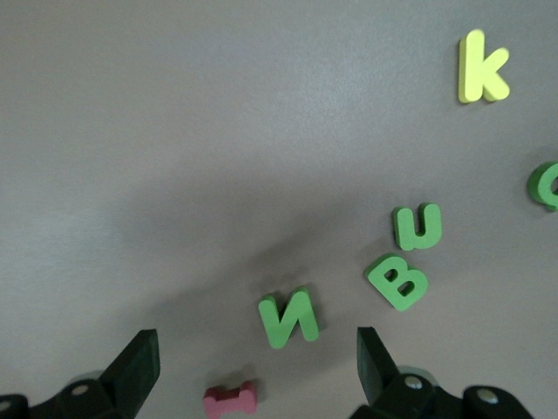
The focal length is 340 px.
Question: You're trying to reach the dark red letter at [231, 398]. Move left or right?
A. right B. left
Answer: B

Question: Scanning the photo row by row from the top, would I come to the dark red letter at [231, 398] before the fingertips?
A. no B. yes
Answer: A

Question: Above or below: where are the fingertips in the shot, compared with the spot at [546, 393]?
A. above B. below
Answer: A

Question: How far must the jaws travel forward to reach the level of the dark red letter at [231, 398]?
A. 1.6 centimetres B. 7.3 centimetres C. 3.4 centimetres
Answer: C

